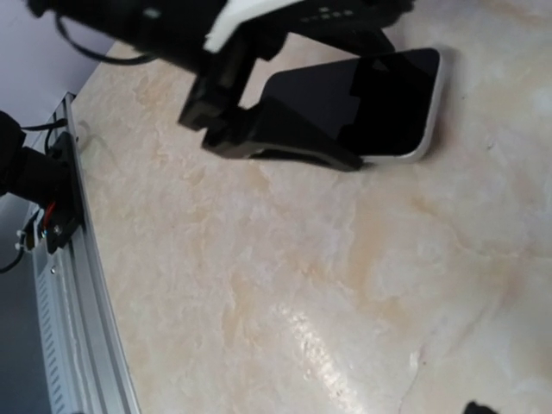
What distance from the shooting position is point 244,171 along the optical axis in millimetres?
328

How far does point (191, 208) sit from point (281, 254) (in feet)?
0.357

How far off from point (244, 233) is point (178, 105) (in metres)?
0.186

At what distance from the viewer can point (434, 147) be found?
0.235 metres

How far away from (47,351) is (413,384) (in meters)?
0.393

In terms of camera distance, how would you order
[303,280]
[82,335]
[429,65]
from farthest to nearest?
[82,335] > [303,280] > [429,65]

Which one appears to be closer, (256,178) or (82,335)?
(256,178)

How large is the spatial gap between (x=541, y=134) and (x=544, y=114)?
0.012 m

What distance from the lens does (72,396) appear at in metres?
0.371

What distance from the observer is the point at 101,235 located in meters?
0.437

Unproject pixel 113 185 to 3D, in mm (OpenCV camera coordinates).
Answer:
(-170, -23, 456)

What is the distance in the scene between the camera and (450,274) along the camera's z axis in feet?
0.674

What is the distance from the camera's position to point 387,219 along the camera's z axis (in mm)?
238

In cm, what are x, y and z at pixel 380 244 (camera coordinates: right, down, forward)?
(5.9, 2.0, 23.6)

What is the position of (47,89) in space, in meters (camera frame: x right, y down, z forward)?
(-0.374, -0.196, 0.671)

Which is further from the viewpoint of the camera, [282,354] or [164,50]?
[282,354]

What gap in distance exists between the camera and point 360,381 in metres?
0.215

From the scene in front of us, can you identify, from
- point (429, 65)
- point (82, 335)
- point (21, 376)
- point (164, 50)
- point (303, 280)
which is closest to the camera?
point (164, 50)

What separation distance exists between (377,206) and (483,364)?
0.103m

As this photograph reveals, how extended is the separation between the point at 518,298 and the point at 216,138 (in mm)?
169

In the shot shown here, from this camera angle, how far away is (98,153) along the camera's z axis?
1.680ft

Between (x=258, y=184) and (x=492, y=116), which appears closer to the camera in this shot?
(x=492, y=116)

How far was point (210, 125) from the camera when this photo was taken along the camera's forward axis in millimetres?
229
